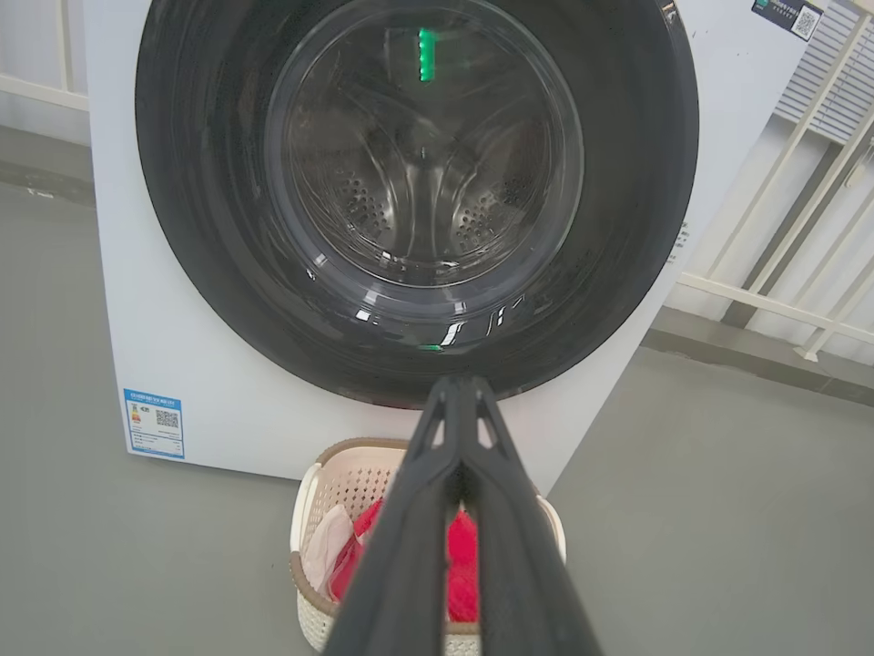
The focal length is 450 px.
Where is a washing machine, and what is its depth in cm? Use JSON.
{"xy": [412, 179], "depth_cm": 45.8}
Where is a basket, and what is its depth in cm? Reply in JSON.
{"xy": [348, 476], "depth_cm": 55.5}
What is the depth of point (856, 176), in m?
1.299
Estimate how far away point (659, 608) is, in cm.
60.8
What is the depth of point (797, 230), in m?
1.384
